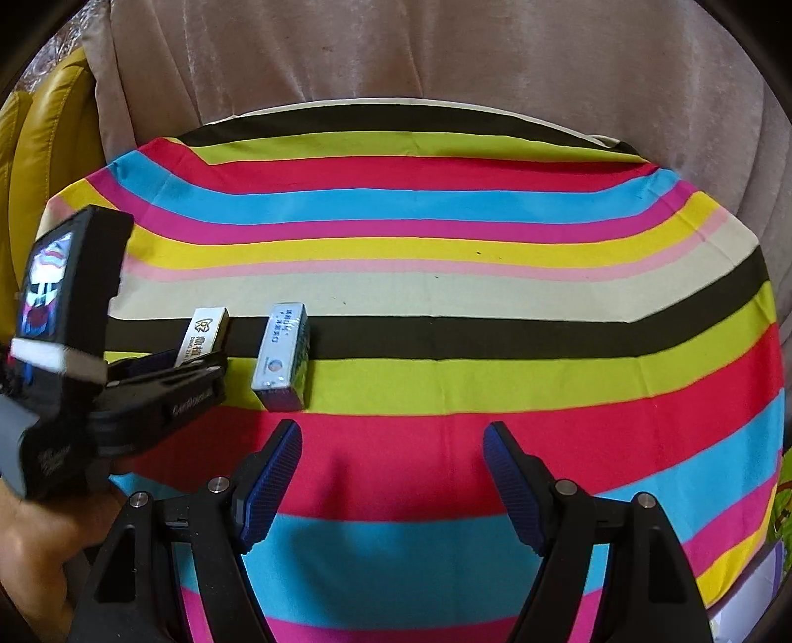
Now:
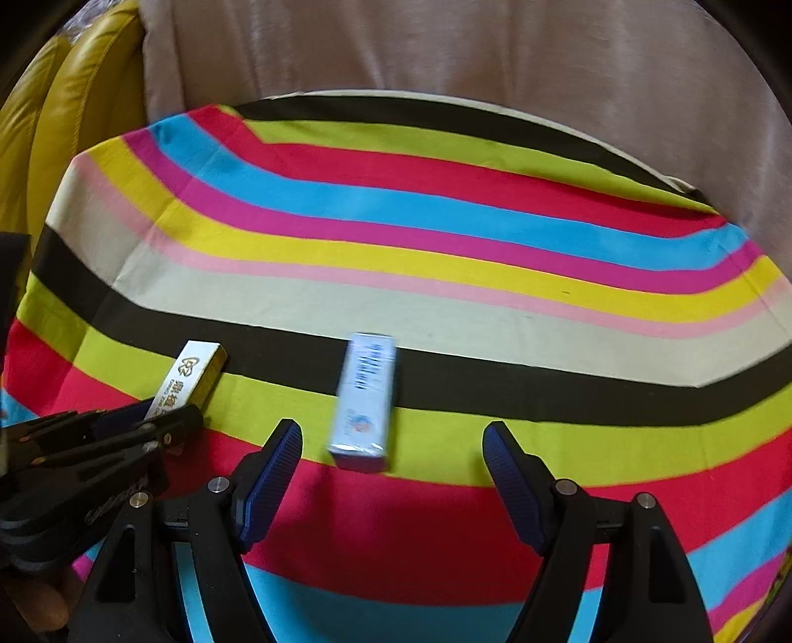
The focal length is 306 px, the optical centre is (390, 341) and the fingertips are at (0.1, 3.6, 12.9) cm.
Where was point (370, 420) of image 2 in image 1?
[281, 363]
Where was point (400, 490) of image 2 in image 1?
[316, 423]
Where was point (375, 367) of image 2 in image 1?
[287, 325]
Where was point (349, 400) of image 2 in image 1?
[266, 351]
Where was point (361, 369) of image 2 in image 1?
[276, 328]
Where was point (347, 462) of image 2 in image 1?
[269, 399]
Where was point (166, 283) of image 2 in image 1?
[138, 296]
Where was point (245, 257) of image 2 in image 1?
[200, 266]
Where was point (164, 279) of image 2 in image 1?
[136, 294]
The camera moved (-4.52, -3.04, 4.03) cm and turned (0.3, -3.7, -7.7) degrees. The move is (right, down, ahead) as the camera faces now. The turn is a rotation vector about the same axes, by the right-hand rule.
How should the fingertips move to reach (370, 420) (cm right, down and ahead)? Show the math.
In image 1: (281, 363)
Lens distortion: too large to triangulate
Depth ≈ 13.4 cm
Right of the camera = (x - centre x) · depth / focal length = (370 - 390) · 13.4 / 306 = -0.9 cm
Down from the camera = (y - centre y) · depth / focal length = (420 - 341) · 13.4 / 306 = 3.5 cm
Offset = (right, down, depth) - fingertips = (-0.9, 3.5, 13.4) - (0.1, 3.6, 12.9) = (-1.0, -0.1, 0.5) cm
Would closing now pinch that exact spot? yes
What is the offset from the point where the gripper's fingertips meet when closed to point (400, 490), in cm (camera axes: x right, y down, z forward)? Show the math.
In image 1: (316, 423)
Lens distortion: too large to triangulate
Depth ≈ 14.2 cm
Right of the camera ≈ 0.5 cm
Down from the camera ≈ 7.6 cm
Offset = (right, down, depth) - fingertips = (0.5, 7.6, 14.2) - (0.1, 3.6, 12.9) = (0.4, 4.0, 1.3) cm
Would closing now pinch that exact spot? no
